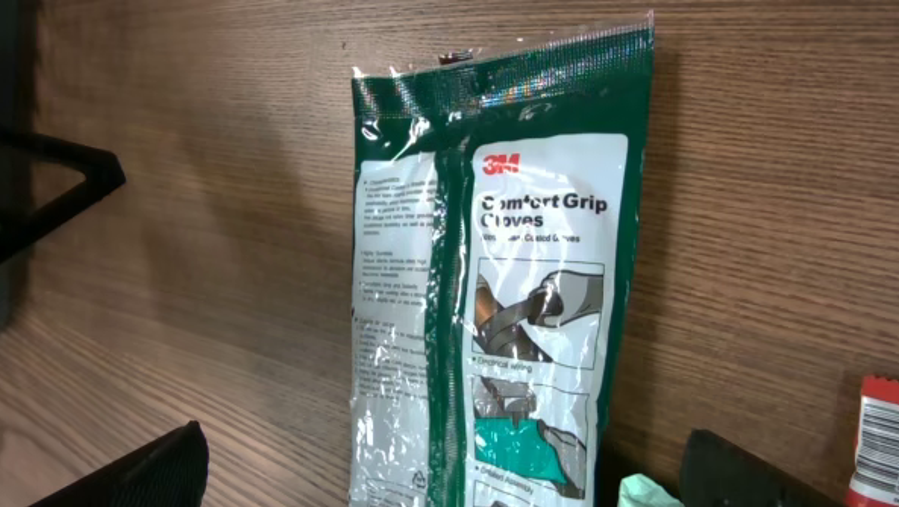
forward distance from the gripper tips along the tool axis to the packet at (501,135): 13.8 cm
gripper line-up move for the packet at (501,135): 2.3 cm to the right / 3.8 cm up
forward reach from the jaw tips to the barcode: 5.3 cm
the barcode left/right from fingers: 14.8 cm to the right
